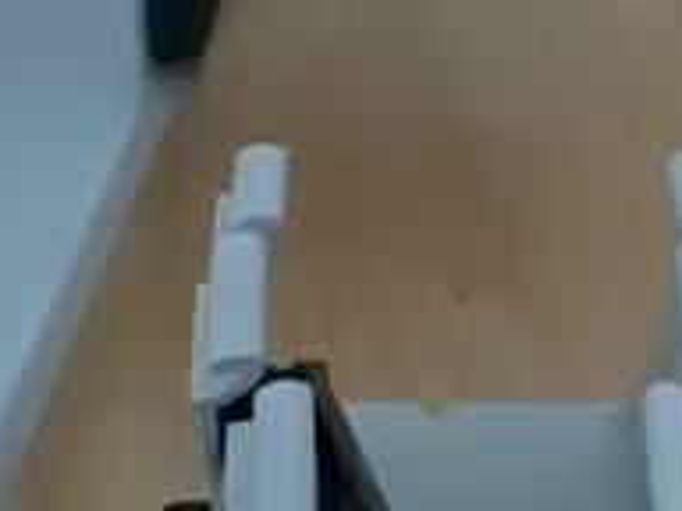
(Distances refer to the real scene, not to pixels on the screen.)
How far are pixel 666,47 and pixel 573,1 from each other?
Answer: 1.5 cm
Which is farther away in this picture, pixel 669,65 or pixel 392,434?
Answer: Pixel 669,65
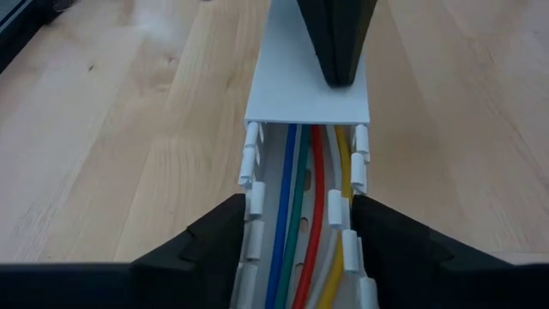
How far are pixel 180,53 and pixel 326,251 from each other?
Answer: 19.9 cm
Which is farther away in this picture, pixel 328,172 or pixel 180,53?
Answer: Pixel 180,53
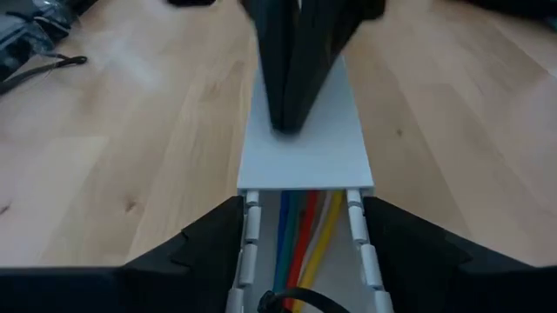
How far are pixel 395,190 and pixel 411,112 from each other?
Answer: 7.6 cm
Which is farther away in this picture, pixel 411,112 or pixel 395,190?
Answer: Pixel 411,112
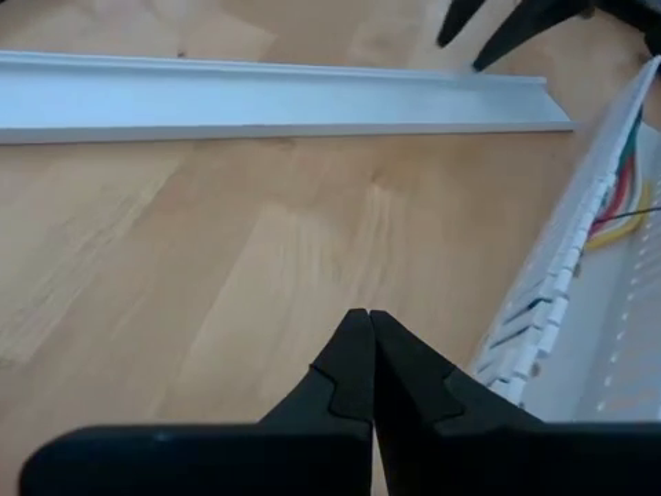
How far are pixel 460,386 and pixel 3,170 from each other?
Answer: 19.4 cm
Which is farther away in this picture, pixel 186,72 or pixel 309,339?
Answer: Pixel 186,72
